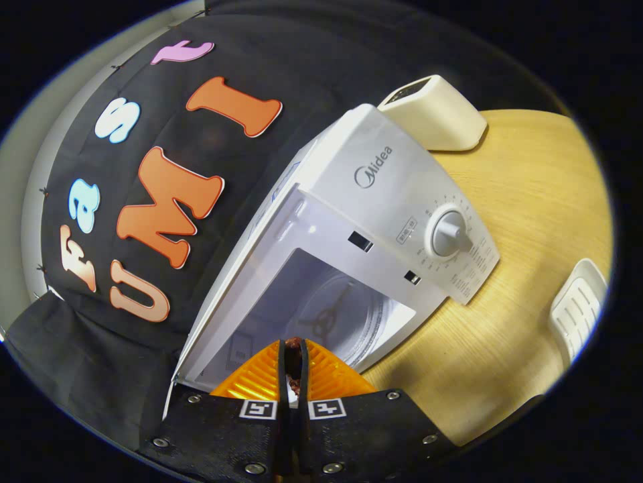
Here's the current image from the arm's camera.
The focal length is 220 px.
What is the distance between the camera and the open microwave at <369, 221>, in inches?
Somewhere near 5.0 in.

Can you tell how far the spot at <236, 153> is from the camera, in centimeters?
Roughly 54.6 cm from the viewpoint.

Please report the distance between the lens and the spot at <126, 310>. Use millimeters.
Close to 618 mm.

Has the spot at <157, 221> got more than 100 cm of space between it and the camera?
no

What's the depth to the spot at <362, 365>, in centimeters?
It's about 24.7 cm away.

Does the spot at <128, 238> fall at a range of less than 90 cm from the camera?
yes

